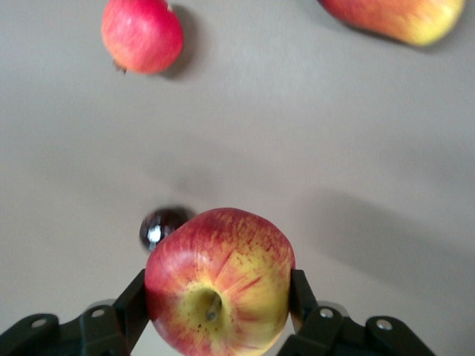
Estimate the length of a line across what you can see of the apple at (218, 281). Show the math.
Physical size ~ 6.4 cm
Edge pixels: (145, 281), (289, 281)
Size in the image = 289 - 145 = 144 px
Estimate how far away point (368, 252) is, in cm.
28.3
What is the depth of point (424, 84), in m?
0.234
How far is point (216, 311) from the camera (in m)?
0.121
